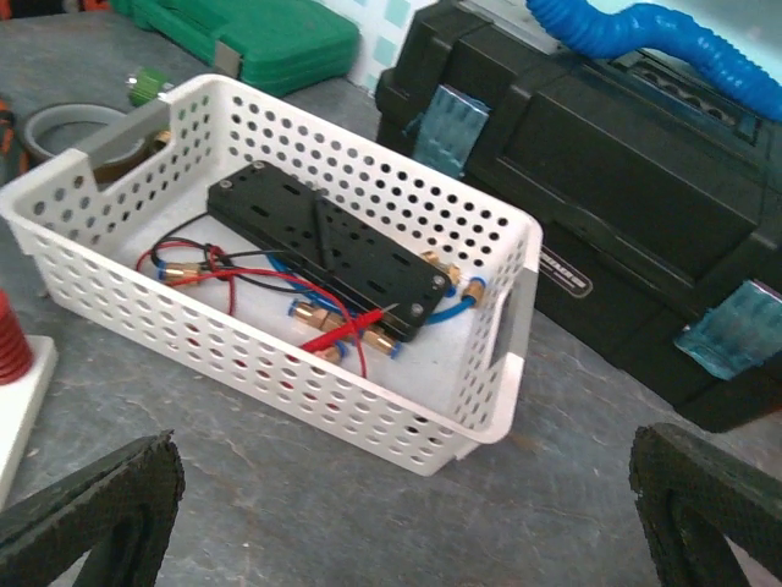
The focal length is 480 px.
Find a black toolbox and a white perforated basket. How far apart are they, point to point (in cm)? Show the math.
Black toolbox: at (648, 176), depth ≈ 31.8 cm
White perforated basket: at (86, 232), depth ≈ 31.3 cm
Difference in the image plane ≈ 37.2 cm
Depth difference = 31.8 - 31.3 = 0.5 cm
Straight-line distance = sqrt(difference in the image plane^2 + depth difference^2) = sqrt(37.2^2 + 0.5^2) = 37.2 cm
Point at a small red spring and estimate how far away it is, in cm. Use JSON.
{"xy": [20, 360], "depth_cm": 25.7}
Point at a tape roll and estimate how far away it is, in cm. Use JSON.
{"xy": [53, 116], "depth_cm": 40.6}
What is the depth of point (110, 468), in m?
0.08
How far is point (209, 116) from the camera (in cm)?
39.6
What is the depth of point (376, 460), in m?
0.31
